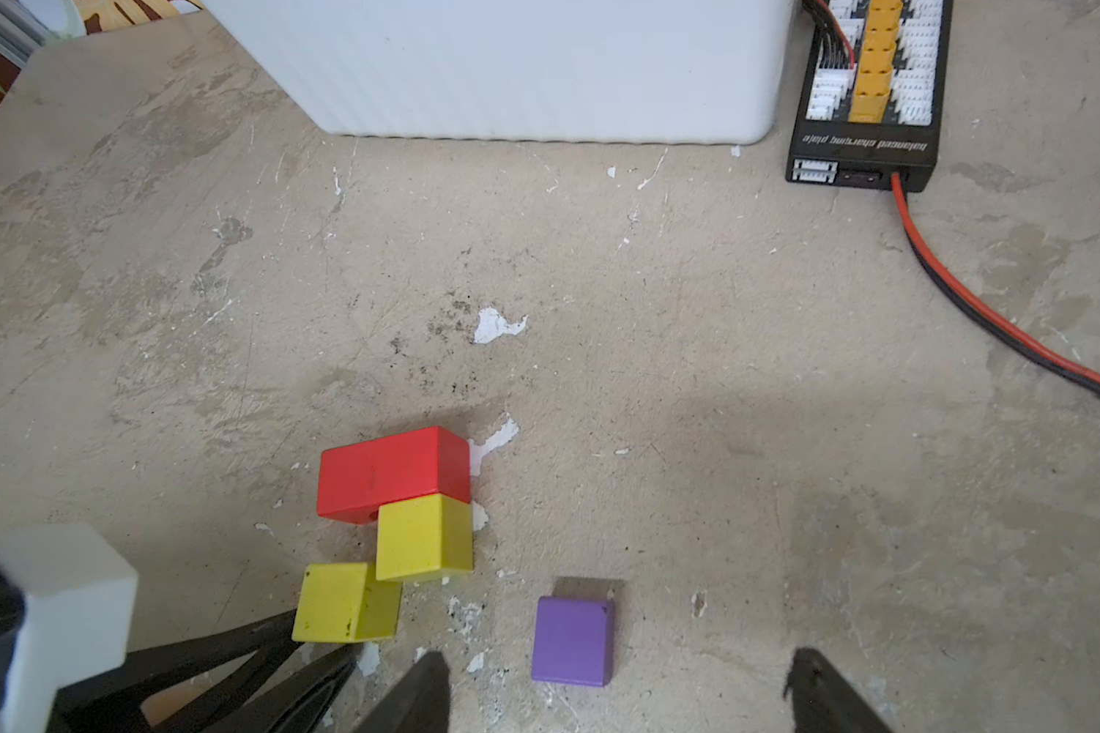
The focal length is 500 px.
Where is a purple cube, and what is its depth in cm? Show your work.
Location: (571, 659)
Opposite edges: (534, 639), (612, 644)
Size in pixels = √((612 - 534)² + (644 - 639)²) = 78 px
Real size ≈ 3.2 cm
Depth = focal length × real size / size in pixels = 500 × 3.2 / 78 = 20.5 cm
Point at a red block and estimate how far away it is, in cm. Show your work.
Location: (376, 472)
Opposite edges: (319, 490), (469, 461)
Size in pixels = √((469 - 319)² + (490 - 461)²) = 153 px
Real size ≈ 6.8 cm
Depth = focal length × real size / size in pixels = 500 × 6.8 / 153 = 22.2 cm
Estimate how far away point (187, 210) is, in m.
0.364
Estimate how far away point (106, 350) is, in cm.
33.2
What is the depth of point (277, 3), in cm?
25.2
